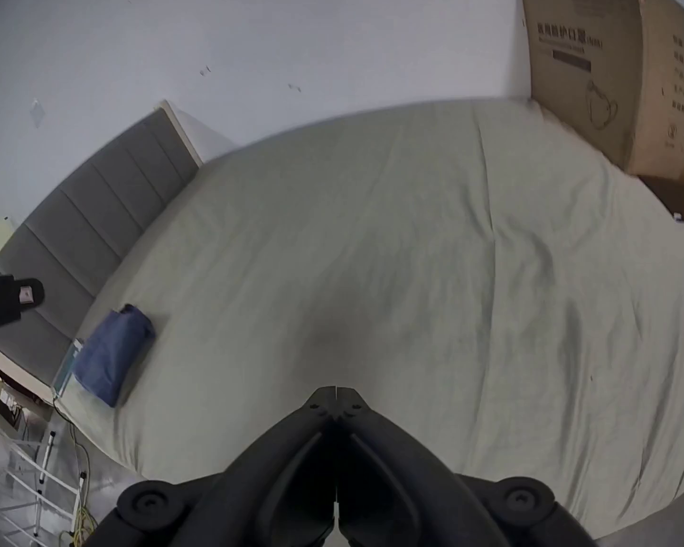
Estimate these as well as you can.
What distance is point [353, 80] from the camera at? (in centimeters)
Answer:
The depth is 84.3 cm.
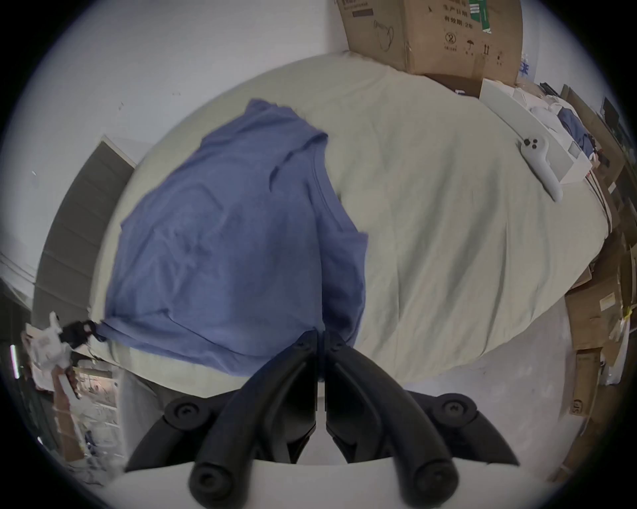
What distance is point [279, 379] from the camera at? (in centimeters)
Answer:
The depth is 6.1 cm.
